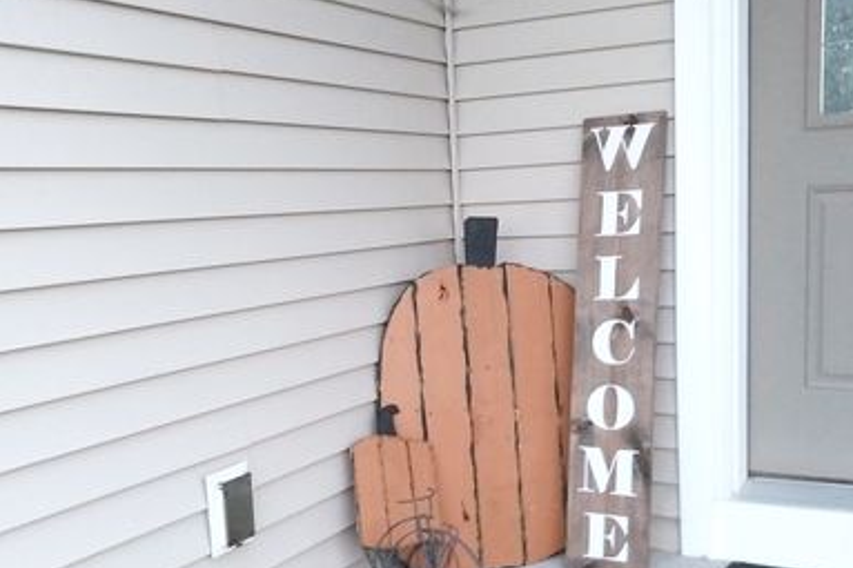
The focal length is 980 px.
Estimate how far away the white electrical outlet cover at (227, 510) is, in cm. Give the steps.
Opposite edges: (227, 467), (233, 551)
Actual span ≈ 16.7 cm
Span in pixels = sqrt((233 - 227)^2 + (551 - 467)^2) = 84 px
Distance from the camera = focal length * actual span / span in pixels = 980 * 16.7 / 84 = 194.8 cm
